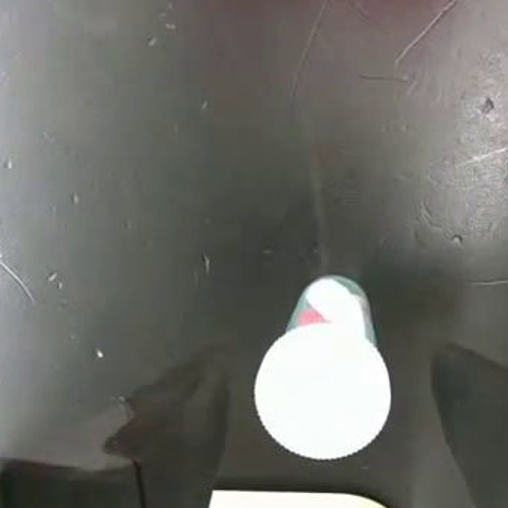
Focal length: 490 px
Q1. For this image, determine the depth of the small upright bottle at x=322, y=394.
(a) 47.0 cm
(b) 10.0 cm
(c) 21.7 cm
A1. b

Q2. What is the lateral distance, with direction, from the gripper tips to the small upright bottle at x=322, y=394?
A2. left: 0.3 cm

